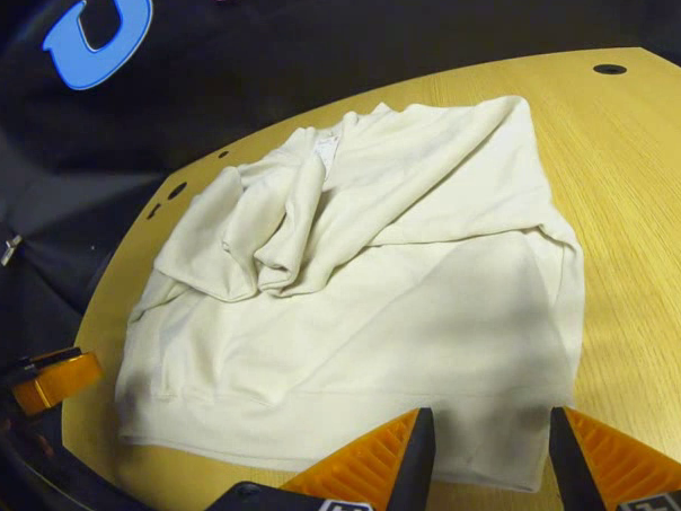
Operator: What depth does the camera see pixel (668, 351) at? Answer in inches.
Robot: ~5.2 in
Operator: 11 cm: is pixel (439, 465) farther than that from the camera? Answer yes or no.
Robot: yes
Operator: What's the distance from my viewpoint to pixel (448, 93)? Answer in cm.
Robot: ~49.9 cm
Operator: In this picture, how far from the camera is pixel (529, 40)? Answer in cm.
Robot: ~47.8 cm
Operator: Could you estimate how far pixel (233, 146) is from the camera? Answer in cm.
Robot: ~73.4 cm
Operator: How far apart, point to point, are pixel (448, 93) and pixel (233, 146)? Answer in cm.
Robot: ~46.3 cm
